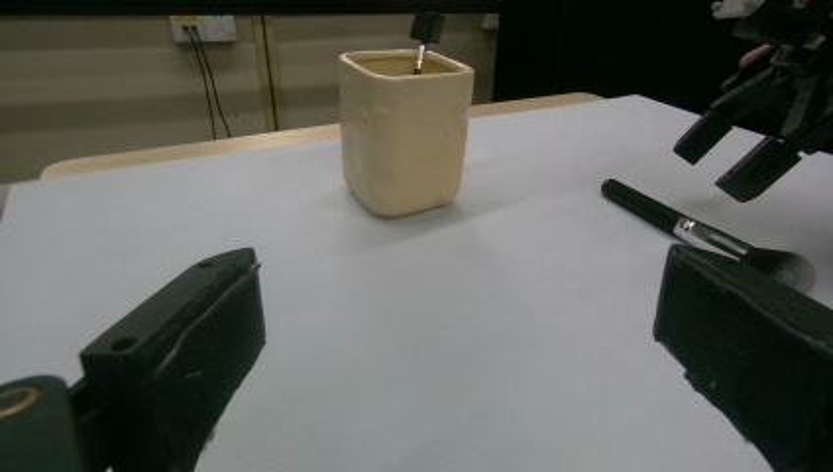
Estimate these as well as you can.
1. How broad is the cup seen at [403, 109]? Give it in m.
0.094 m
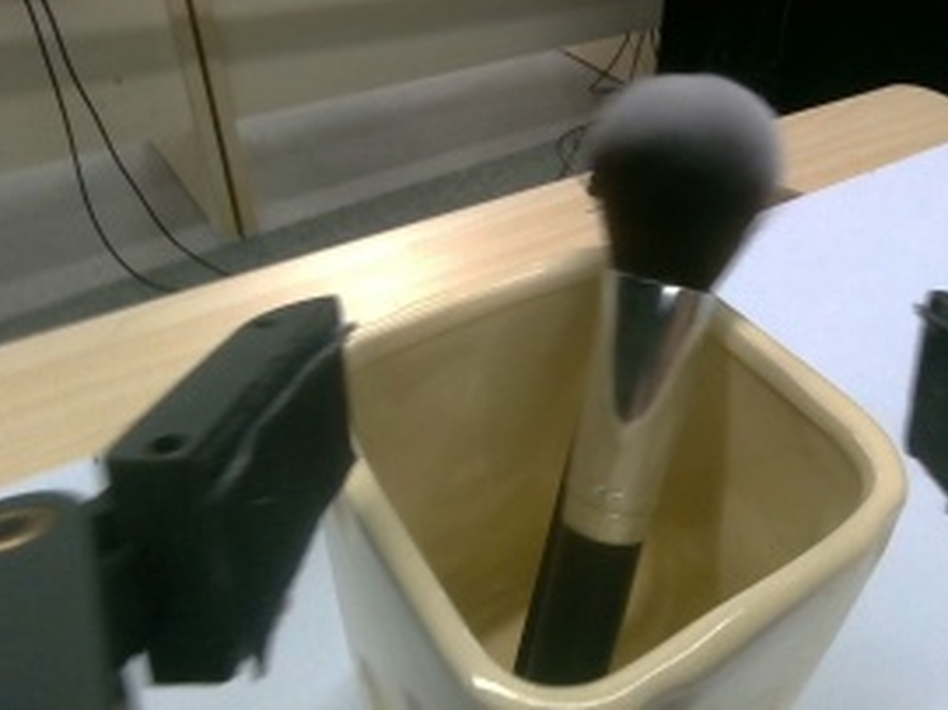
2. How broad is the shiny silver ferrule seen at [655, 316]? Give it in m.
0.017 m
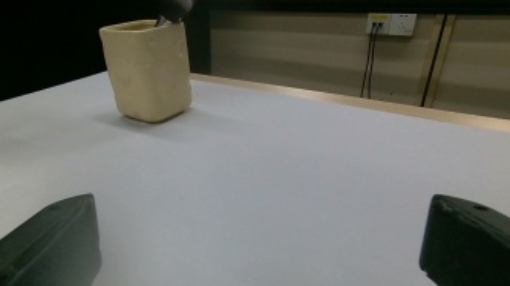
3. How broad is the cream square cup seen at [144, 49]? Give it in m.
0.095 m
